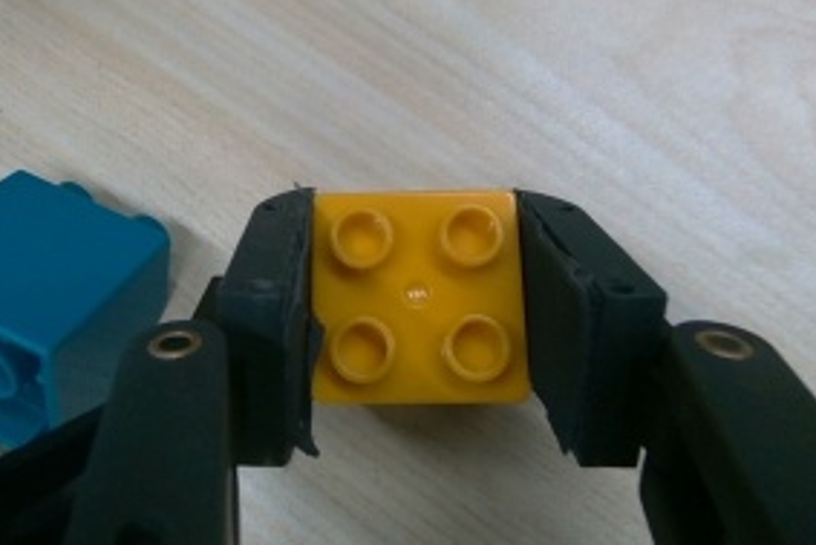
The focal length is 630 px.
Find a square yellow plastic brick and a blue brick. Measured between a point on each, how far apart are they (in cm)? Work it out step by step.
Square yellow plastic brick: pixel (416, 255), depth ≈ 8.7 cm
Blue brick: pixel (21, 286), depth ≈ 7.7 cm
Gap across the image ≈ 5.0 cm
Depth gap = 8.7 - 7.7 = 1.0 cm
Straight-line distance = √(gap across the image² + depth gap²) = √(5.0² + 1.0²) = 5.1 cm
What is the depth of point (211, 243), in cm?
11.7
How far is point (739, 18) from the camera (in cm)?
12.1
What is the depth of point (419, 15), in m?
0.126
